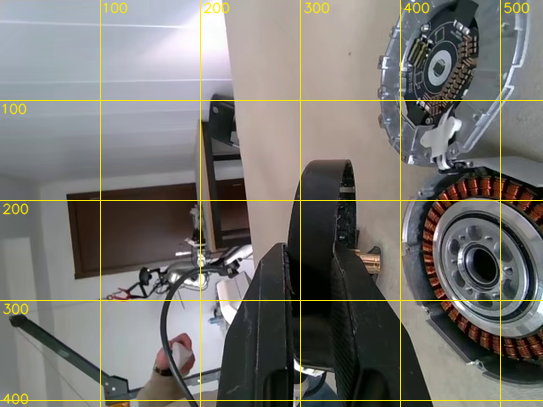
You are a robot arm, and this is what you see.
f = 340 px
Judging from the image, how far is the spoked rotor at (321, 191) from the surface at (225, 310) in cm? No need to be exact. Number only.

19

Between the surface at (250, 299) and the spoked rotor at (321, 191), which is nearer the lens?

surface at (250, 299)

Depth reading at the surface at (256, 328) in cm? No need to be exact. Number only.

7

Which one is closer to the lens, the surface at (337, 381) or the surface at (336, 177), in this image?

surface at (337, 381)

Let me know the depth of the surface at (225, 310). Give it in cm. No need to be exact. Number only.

26

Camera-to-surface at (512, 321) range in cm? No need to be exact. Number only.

13

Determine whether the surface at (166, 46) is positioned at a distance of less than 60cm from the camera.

No.

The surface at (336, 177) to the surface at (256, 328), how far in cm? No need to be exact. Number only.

5

